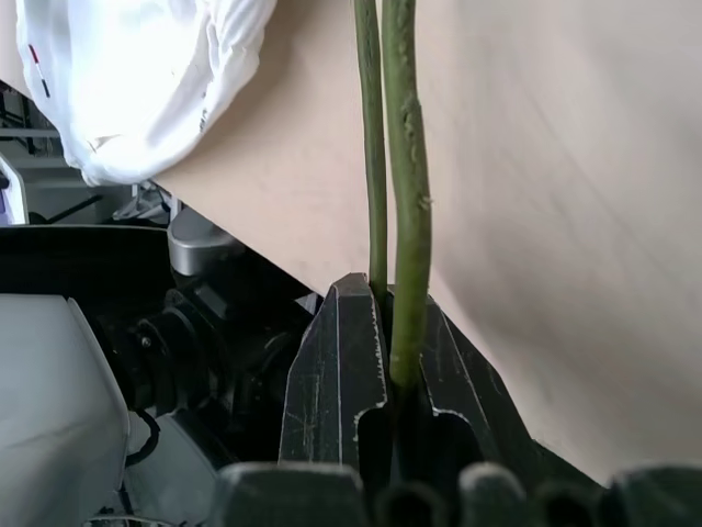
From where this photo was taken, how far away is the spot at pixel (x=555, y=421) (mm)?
119 mm.
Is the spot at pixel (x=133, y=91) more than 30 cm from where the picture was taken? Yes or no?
No.
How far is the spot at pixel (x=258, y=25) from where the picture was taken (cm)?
13.9 cm.
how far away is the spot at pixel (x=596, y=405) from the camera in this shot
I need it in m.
0.111 m.
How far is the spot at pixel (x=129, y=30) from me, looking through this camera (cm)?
23.3 cm.
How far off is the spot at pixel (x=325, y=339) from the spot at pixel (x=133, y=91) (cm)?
23.6 cm.
